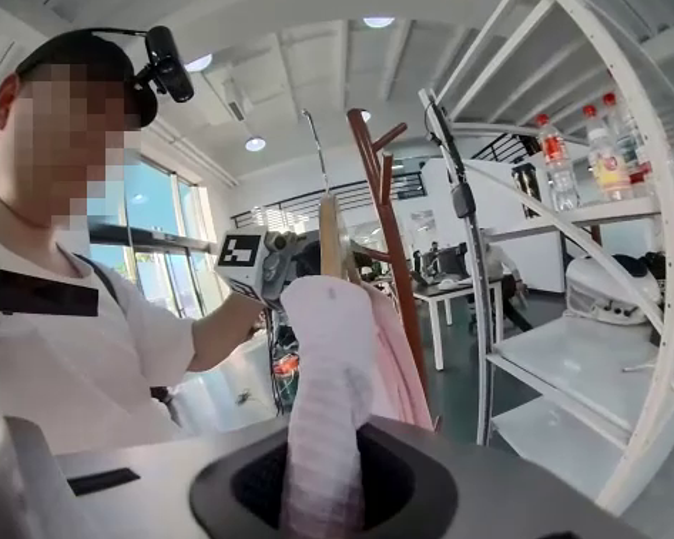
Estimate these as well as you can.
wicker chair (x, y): can't see any wicker chair
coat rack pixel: [382, 203]
